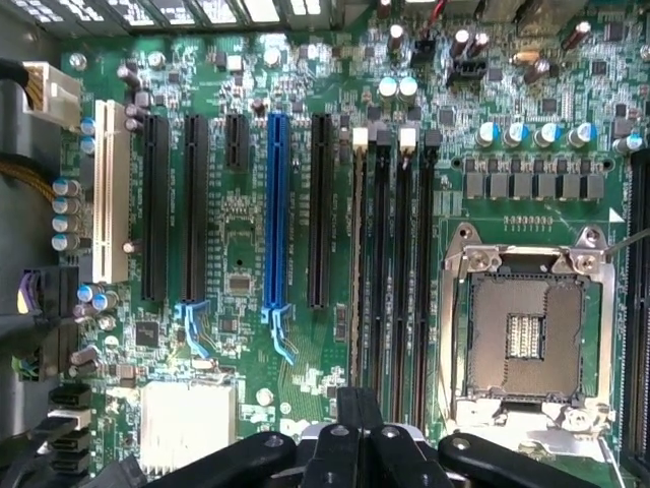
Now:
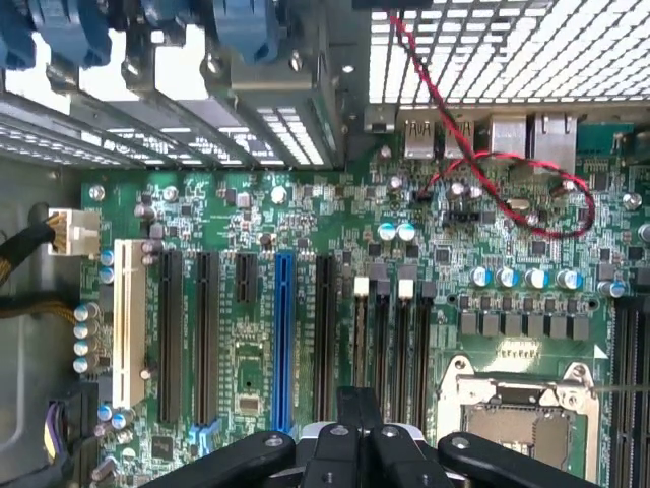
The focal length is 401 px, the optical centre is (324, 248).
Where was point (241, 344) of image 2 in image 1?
[231, 219]
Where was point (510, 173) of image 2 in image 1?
[518, 26]
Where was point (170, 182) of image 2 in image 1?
[156, 48]
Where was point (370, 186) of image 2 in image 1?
[369, 45]
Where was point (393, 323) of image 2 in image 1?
[394, 191]
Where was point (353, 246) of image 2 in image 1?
[351, 110]
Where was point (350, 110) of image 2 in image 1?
out of view
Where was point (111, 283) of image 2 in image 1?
[92, 152]
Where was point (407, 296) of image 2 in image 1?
[410, 146]
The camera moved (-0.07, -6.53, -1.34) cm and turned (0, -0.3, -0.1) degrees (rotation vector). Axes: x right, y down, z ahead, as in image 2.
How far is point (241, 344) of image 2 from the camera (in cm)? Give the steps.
Same point in image 1: (231, 219)
Lens distortion: small
With the camera's turn undone = (231, 219) rotated by (0, 0.3, 0.1) degrees = (233, 219)
Parallax in y = 219 − 344 = -125 px
Pixels from centre = 219 − 248 = -29 px
Depth = (focal length × move down − pixels from centre × move ahead) ÷ parallax = (401 × (-6.53) − (-29) × (-1.34)) ÷ (-125) = (-2618.53 − 38.86) ÷ (-125) = -2657.39 ÷ (-125) = 21.3 cm
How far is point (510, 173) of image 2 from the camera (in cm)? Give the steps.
Same point in image 1: (518, 26)
Lens distortion: small
With the camera's turn undone = (518, 26) rotated by (0, 0.3, 0.1) degrees = (521, 26)
Parallax in y = 26 − 173 = -147 px
Pixels from centre = 26 − 248 = -222 px
Depth = (focal length × move down − pixels from centre × move ahead) ÷ parallax = (401 × (-6.53) − (-222) × (-1.34)) ÷ (-147) = (-2618.53 − 297.48) ÷ (-147) = -2916.01 ÷ (-147) = 19.8 cm
